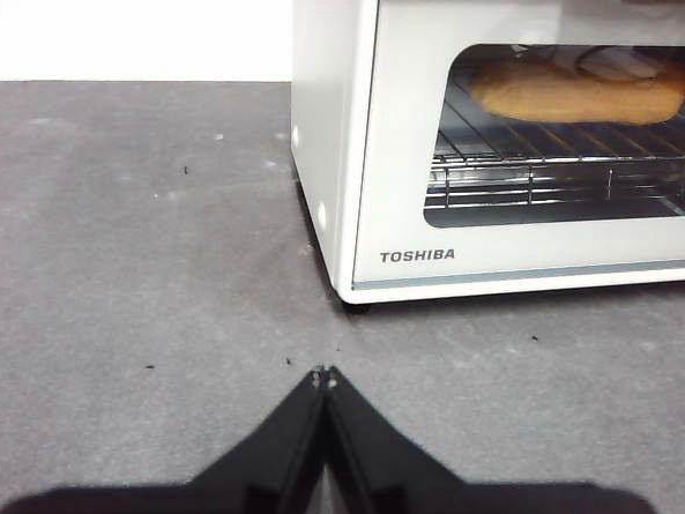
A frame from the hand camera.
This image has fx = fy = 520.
Question: Left or right: where is the cream-white oven relative to the jaws?
Answer: right

Question: Camera distance of the cream-white oven? (Unit: metres)
Answer: 0.279 m

